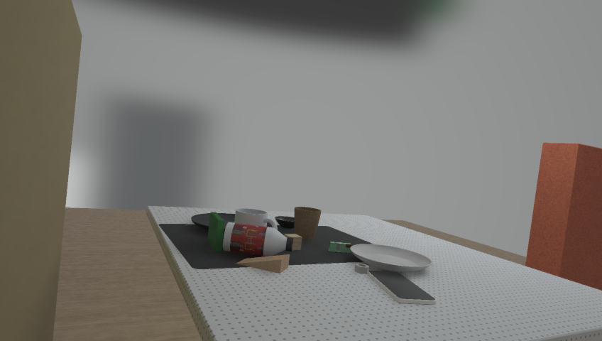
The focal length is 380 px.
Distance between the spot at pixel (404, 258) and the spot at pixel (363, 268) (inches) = 7.8
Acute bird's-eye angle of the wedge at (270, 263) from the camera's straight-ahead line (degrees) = 72
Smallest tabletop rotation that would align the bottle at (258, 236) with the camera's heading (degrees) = 88
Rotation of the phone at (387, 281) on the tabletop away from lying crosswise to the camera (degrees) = 79
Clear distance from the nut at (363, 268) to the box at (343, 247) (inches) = 5.2
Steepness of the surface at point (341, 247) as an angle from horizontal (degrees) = 89
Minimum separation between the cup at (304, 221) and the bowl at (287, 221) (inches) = 2.3
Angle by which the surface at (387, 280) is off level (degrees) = 0
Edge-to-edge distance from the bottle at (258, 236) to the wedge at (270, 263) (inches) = 0.8
